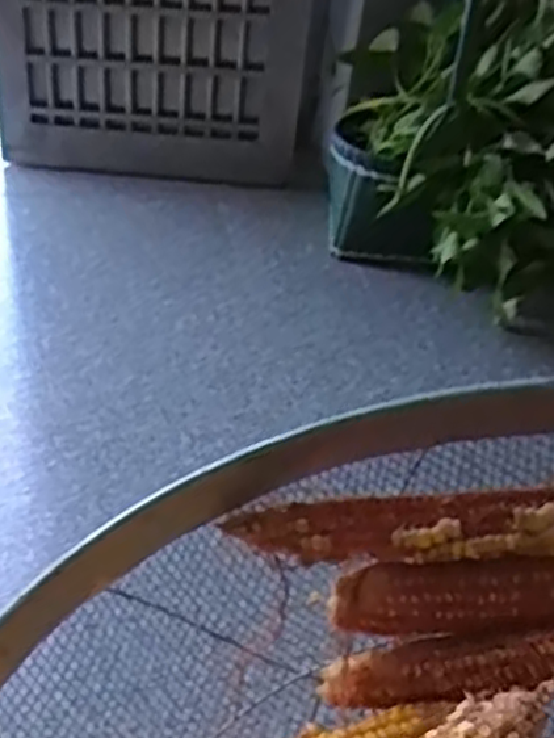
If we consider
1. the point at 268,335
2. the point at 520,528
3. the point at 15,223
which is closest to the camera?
the point at 520,528

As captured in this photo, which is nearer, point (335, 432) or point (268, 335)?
point (335, 432)

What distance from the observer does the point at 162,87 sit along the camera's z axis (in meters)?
1.76

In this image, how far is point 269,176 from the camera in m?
1.82

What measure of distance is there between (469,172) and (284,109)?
452 millimetres

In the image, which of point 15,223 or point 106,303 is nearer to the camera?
point 106,303

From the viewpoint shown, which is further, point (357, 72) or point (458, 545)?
point (357, 72)

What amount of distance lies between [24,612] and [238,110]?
150.6cm

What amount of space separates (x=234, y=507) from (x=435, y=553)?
9.0 centimetres

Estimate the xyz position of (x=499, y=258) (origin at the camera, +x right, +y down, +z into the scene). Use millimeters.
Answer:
(310, -144, 1405)

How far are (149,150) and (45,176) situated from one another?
206 millimetres

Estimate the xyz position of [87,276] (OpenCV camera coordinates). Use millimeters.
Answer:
(-319, -147, 1502)

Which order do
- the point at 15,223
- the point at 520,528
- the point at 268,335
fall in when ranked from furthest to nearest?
1. the point at 15,223
2. the point at 268,335
3. the point at 520,528

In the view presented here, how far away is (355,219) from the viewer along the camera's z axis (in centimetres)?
154.2

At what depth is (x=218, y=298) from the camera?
1510 mm

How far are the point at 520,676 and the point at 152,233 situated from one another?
4.599 feet

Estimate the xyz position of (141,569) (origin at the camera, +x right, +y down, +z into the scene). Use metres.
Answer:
(-0.062, 0.092, 0.394)

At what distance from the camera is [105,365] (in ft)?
4.33

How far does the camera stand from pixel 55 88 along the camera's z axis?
1751 mm

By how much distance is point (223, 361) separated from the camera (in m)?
1.36

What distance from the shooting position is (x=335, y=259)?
1.61 metres

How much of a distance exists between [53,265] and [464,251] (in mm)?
649

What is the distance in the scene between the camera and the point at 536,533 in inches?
14.69
